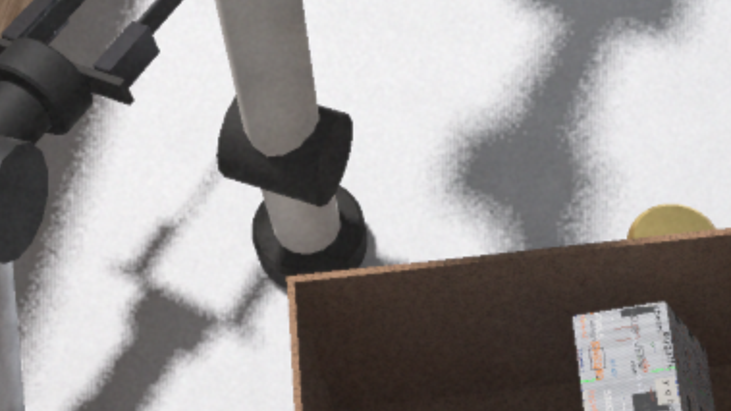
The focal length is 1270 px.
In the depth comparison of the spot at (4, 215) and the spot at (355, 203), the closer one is the spot at (4, 215).
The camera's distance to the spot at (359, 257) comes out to 100.2 centimetres.
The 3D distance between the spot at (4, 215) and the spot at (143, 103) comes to 42.8 centimetres.
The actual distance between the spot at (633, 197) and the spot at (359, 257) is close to 22.9 centimetres.
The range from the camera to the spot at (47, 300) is 102.5 centimetres.
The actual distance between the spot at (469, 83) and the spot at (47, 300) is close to 39.1 centimetres.
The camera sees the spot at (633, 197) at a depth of 102.5 centimetres.
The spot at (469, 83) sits 109.4 centimetres from the camera.
